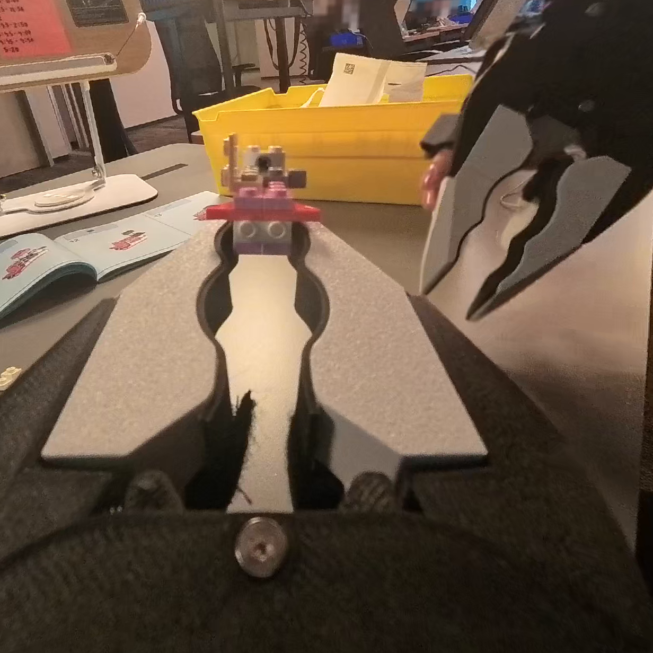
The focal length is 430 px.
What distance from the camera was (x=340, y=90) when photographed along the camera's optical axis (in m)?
0.47

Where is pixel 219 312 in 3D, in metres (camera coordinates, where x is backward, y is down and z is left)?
(-0.103, -0.004, 0.027)

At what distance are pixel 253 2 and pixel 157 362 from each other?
2.84 metres

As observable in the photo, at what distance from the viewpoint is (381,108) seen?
37.7cm

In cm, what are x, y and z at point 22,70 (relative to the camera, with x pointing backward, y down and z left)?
(-38.6, -28.1, 33.3)

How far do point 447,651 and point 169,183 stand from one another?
61.1 centimetres

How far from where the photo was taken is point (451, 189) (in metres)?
0.22

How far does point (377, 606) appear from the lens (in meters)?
0.05

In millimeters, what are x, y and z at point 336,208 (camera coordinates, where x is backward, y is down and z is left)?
(-446, -131, -9)

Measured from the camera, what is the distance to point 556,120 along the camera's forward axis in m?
0.21

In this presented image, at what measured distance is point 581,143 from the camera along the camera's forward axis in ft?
0.71

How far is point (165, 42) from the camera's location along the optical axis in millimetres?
2358

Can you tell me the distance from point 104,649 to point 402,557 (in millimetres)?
33

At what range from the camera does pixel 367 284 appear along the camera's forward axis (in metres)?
0.10

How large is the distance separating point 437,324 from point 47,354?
7.7 centimetres

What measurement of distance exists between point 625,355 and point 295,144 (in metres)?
0.33

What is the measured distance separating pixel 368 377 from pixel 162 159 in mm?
734

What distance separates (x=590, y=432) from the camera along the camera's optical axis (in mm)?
214
